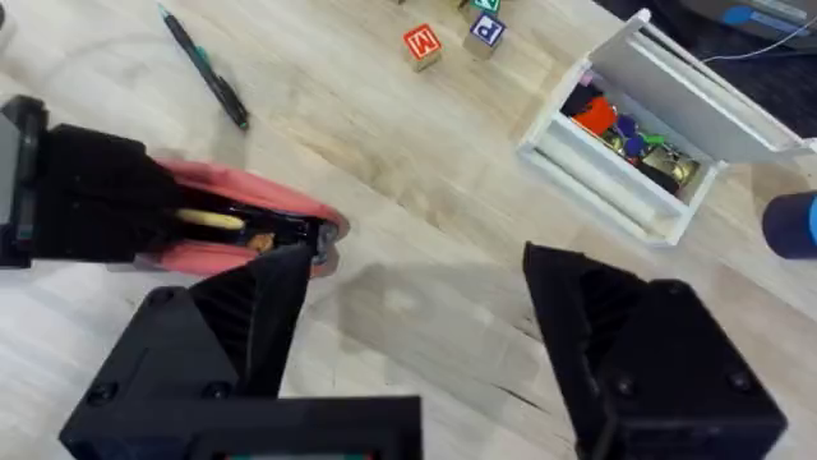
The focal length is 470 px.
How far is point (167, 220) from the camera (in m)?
0.360
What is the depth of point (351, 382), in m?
0.455
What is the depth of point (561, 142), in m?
0.488
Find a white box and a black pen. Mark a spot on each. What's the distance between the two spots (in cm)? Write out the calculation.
White box: pixel (656, 82), depth ~ 42.1 cm
Black pen: pixel (220, 87), depth ~ 45.6 cm
Difference across the image ~ 40.8 cm
Depth difference = 45.6 - 42.1 = 3.5 cm
Distance = sqrt(difference across the image**2 + depth difference**2) = sqrt(40.8**2 + 3.5**2) = 40.9 cm
